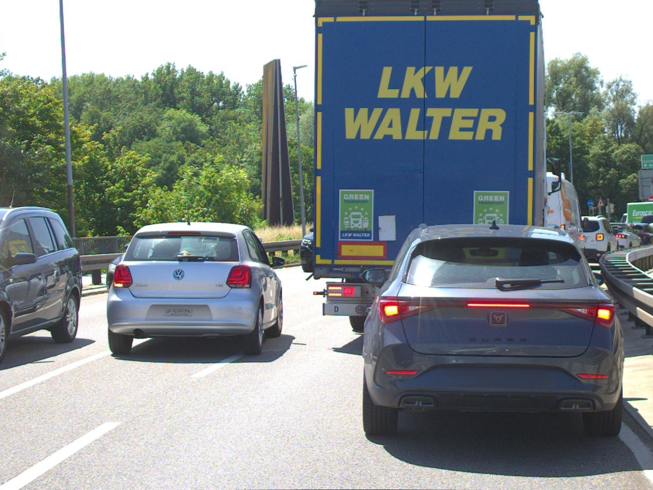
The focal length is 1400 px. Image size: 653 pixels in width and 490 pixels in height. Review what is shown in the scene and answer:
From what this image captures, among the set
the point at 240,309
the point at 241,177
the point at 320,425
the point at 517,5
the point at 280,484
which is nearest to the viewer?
the point at 280,484

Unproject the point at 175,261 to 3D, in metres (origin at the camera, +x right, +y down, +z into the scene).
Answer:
(-1.59, 0.17, 14.76)

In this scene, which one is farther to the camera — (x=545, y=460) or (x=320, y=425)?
(x=320, y=425)

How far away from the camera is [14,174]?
37587mm

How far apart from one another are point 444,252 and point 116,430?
2.67 metres

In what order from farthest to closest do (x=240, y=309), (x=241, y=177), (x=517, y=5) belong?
(x=241, y=177), (x=517, y=5), (x=240, y=309)

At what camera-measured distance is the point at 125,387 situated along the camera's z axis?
12.2 meters

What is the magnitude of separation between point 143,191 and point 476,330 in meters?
42.4

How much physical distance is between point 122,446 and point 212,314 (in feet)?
18.0

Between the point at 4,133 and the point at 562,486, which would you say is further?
the point at 4,133

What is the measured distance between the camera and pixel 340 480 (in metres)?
7.94

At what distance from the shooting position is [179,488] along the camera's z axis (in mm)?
7738

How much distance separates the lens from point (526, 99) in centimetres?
1576

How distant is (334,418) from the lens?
1038cm

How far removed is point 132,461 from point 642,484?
3.07m

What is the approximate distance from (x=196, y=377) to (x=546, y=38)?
581cm

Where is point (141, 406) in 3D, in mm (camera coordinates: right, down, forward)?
(-1451, 1262, 10990)

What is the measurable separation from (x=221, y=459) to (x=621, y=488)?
8.37 feet

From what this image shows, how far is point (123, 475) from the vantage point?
8108 mm

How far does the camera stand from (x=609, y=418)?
9026 mm

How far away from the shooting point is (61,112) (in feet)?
133

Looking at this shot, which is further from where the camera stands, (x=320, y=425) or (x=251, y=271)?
(x=251, y=271)

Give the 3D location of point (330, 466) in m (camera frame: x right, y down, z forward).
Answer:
(0.02, 1.33, 8.47)
